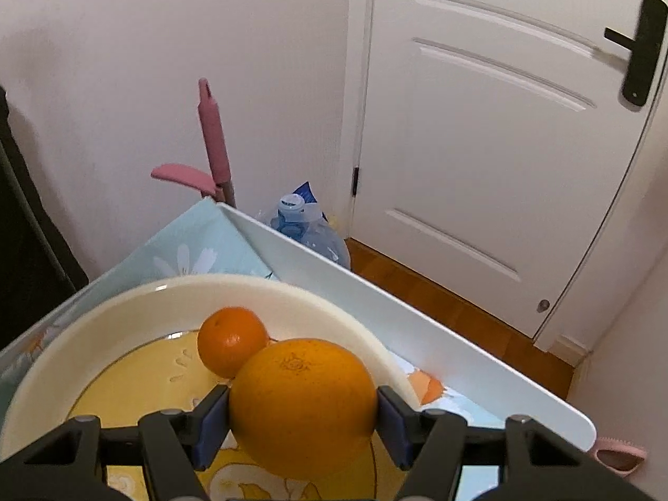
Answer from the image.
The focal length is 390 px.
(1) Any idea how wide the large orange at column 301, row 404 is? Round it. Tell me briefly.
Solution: About 5 cm across.
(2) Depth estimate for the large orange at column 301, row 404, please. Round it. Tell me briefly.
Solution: Around 12 cm.
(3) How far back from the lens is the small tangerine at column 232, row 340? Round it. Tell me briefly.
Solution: It's about 19 cm away.
